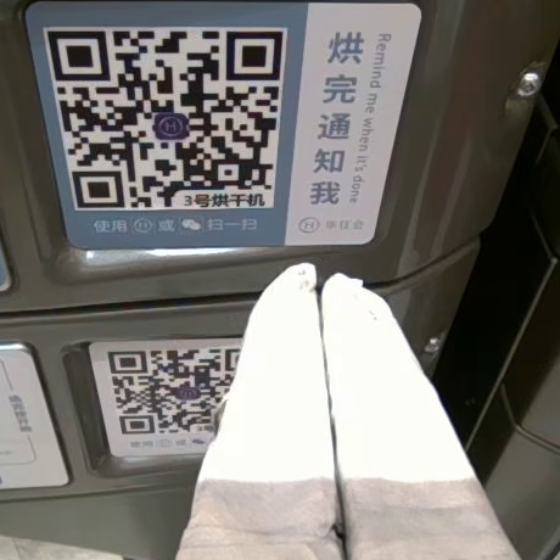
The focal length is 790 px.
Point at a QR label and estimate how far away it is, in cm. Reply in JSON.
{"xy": [166, 89], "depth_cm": 22.4}
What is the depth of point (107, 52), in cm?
21.3
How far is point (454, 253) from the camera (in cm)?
31.2
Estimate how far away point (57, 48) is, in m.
0.21
